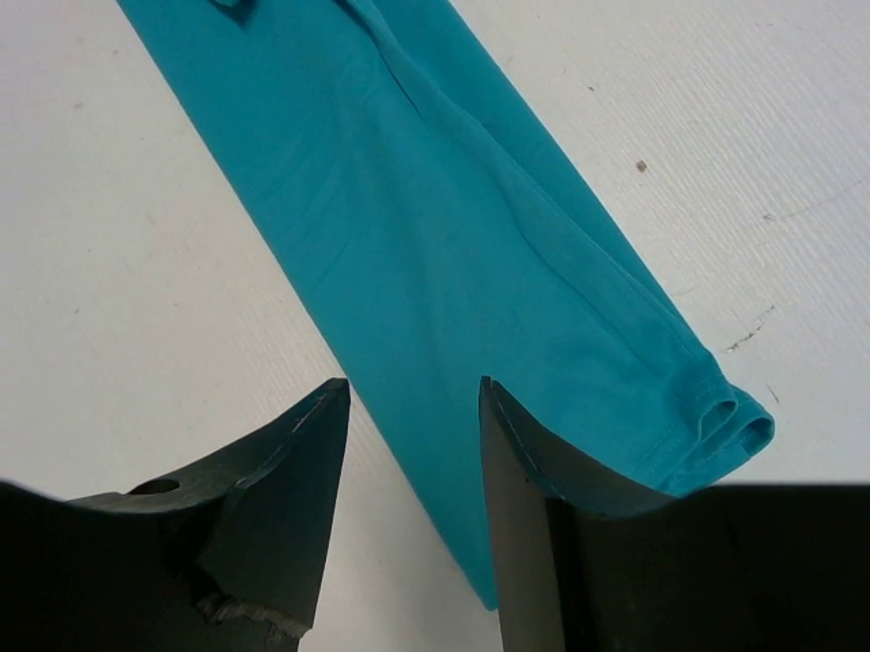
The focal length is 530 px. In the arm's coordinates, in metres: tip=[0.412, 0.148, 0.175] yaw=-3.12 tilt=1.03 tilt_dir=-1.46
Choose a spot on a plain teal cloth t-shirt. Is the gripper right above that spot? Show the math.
Plain teal cloth t-shirt: at (449, 251)
Spot straight below the gripper: (462, 400)
Error right in the picture ≈ -0.007 m
Error up in the picture ≈ 0.085 m
Picture right, in the arm's axes = (cos(yaw), sin(yaw)) = (cos(-3.12), sin(-3.12)) = (-1.000, -0.022)
Picture up, in the arm's axes = (-sin(yaw), cos(yaw)) = (0.022, -1.000)
Move = error right * picture right + error up * picture up = -0.007 * (-1.000, -0.022) + 0.085 * (0.022, -1.000) = (0.009, -0.085) m
Goal = tip + move = (0.412, 0.148) + (0.009, -0.085) = (0.421, 0.063) m
Length of the move = sqrt(0.009^2 + (-0.085)^2) = 0.085 m
Lined up (within 0.02 m)? 0.085 >= 0.02, so no
